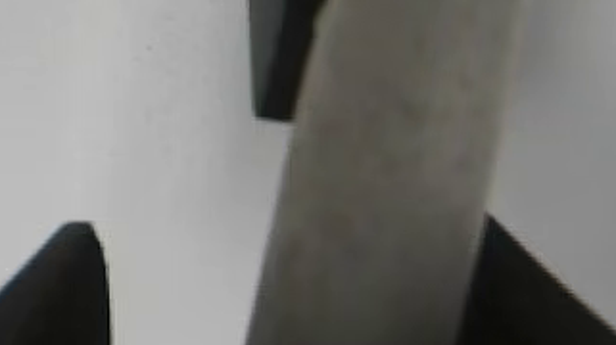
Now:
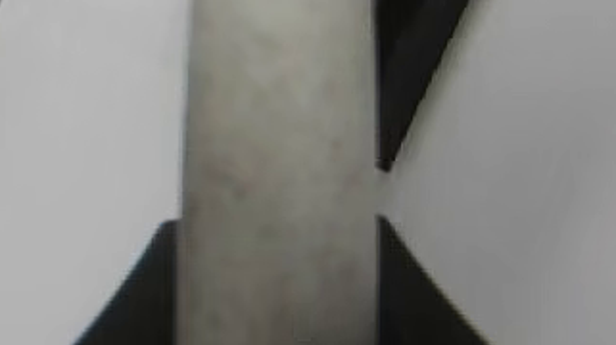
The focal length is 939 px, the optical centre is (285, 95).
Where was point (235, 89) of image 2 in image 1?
moved
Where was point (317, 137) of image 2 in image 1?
moved
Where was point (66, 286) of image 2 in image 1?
out of view
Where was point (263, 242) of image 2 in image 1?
moved
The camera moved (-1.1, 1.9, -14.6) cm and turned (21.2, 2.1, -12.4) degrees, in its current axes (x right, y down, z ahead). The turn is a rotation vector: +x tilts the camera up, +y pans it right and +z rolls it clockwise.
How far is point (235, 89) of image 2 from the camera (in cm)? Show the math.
Match in image 1: it moved, so can't triangulate
Depth by eye ≈ 8.9 cm
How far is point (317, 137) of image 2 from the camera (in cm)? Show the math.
Match in image 1: it moved, so can't triangulate
Depth by eye ≈ 8.9 cm
